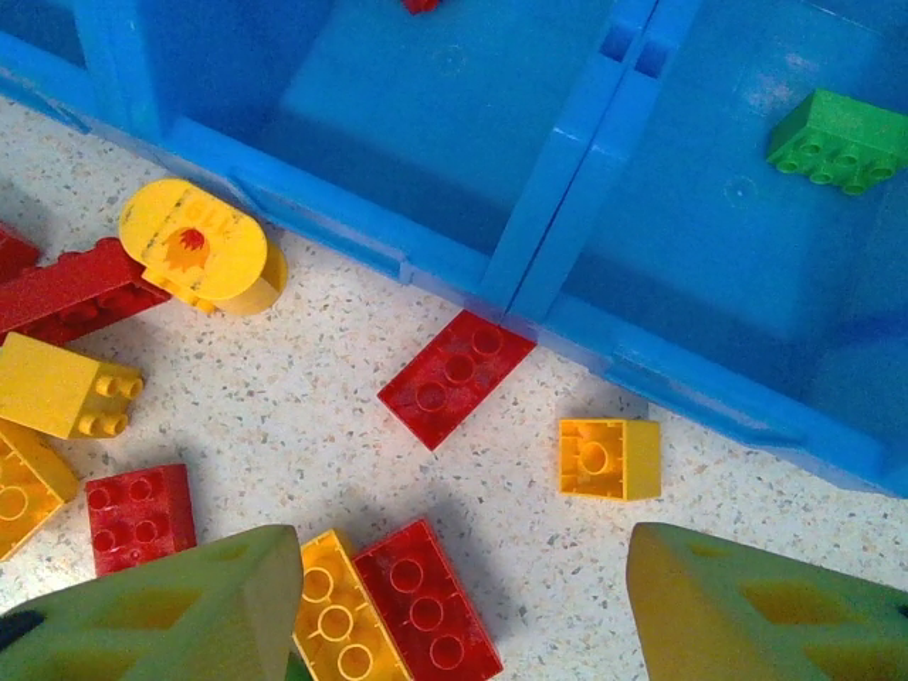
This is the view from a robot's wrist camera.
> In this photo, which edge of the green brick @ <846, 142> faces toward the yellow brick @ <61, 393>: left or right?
left
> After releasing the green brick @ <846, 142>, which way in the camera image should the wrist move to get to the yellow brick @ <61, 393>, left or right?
left
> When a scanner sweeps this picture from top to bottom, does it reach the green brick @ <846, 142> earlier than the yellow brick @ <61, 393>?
yes
